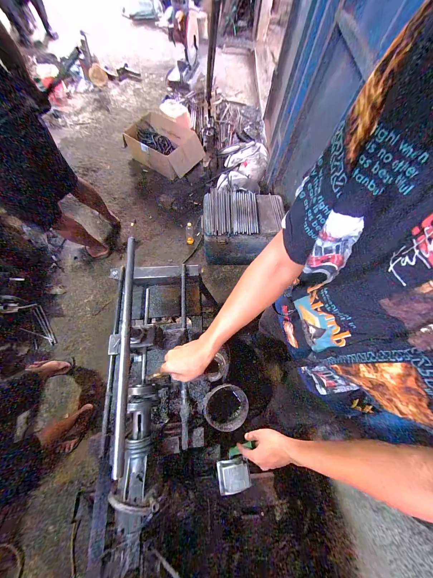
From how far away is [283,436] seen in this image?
45.3 cm

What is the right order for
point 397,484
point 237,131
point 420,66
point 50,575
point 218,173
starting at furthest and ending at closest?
point 237,131 > point 218,173 > point 50,575 > point 397,484 > point 420,66

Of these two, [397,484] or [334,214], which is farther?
[397,484]

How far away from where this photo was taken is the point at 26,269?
4.651 ft

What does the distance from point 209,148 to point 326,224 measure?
197.5 cm

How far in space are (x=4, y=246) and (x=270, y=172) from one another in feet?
6.48

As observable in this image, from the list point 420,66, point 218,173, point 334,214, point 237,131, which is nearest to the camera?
point 420,66

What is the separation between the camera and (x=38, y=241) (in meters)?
1.51

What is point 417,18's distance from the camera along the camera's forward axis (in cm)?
14.1

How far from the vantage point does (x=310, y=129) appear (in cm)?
114.5

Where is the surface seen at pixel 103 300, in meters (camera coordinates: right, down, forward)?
(-0.776, 0.083, 1.422)

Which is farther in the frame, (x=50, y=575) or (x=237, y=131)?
(x=237, y=131)

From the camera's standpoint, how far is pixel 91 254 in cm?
152.8

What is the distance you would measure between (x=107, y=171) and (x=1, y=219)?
0.99 meters

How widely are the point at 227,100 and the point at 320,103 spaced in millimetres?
1615

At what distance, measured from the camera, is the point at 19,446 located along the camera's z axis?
3.402ft

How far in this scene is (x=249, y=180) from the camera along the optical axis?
160.6 cm

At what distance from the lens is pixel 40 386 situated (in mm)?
1151

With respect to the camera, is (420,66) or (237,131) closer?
(420,66)

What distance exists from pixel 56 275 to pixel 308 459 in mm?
1766

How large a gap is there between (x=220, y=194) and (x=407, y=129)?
1.19 metres

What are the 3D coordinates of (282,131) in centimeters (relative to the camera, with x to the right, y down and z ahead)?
(40.9, -97.9, 128.3)

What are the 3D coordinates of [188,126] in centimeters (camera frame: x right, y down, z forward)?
(-26.1, -150.7, 191.5)
